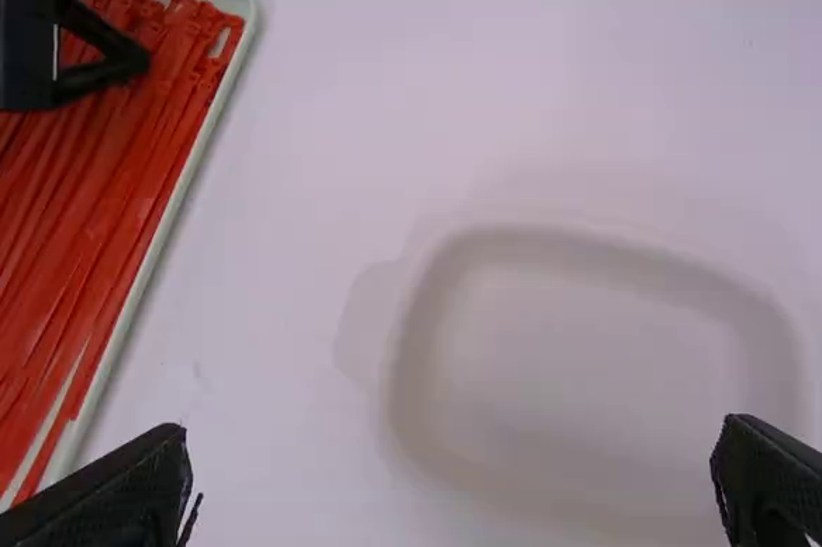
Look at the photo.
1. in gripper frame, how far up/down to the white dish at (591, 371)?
down by 0.110 metres
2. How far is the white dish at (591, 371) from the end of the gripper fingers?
approx. 0.207 metres
